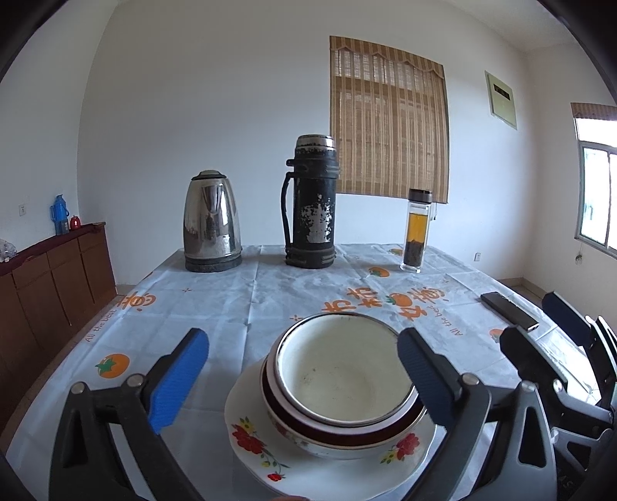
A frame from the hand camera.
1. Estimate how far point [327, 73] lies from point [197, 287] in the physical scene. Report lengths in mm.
approx 1939 mm
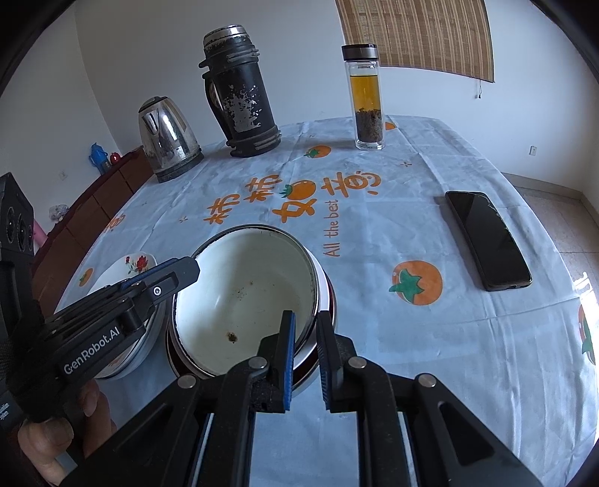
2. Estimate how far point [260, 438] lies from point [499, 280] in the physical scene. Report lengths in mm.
approx 264 mm
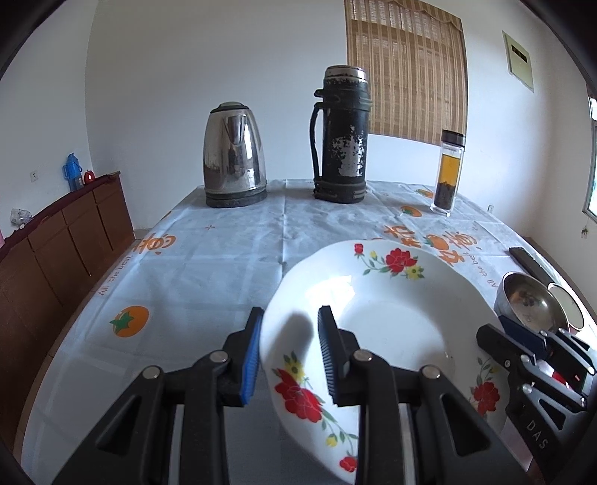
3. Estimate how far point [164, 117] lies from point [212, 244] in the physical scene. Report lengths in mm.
approx 1845 mm
